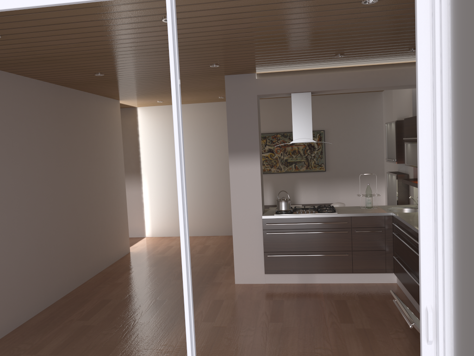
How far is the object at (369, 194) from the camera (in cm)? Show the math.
Opposite edges: (368, 183), (369, 208)
Actual size ~ 32.2 cm
Apparent size = sqrt((369 - 368)**2 + (208 - 183)**2) = 25 px
Focal length ~ 410 px
Distance = focal length * actual size / apparent size = 410 * 32.2 / 25 = 528.1 cm
